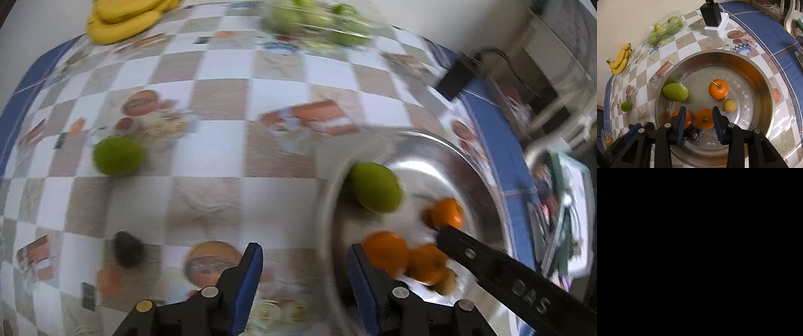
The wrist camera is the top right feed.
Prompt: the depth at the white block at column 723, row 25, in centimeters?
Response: approx. 21.5 cm

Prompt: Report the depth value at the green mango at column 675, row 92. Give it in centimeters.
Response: approx. 16.7 cm

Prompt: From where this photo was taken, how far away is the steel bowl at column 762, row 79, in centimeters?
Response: approx. 12.9 cm

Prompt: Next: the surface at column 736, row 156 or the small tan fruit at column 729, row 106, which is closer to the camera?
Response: the surface at column 736, row 156

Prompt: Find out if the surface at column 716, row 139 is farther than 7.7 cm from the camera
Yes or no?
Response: yes

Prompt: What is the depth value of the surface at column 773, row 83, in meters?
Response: approx. 0.143 m

